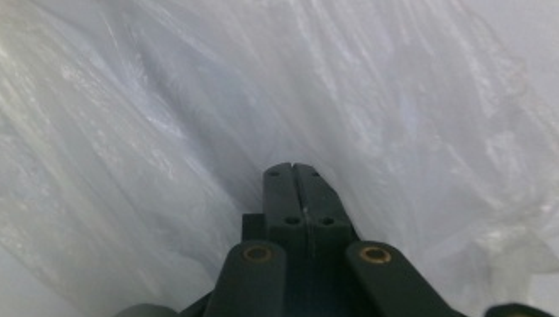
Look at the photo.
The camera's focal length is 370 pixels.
The camera is separated from the point at (27, 316) by 97 mm.
The actual distance between the point at (409, 280) and the point at (254, 250) is close to 28 mm.
Along the camera's viewing axis, the point at (485, 26) is 133 mm out.
Relative to the camera, the point at (254, 250) sits at a depth of 70 mm.
By my estimate, the point at (312, 248) is 76 mm from the camera.
Looking through the camera, the point at (409, 280) is about 63 mm away.
The distance from the camera to the point at (368, 253) is 71 mm.
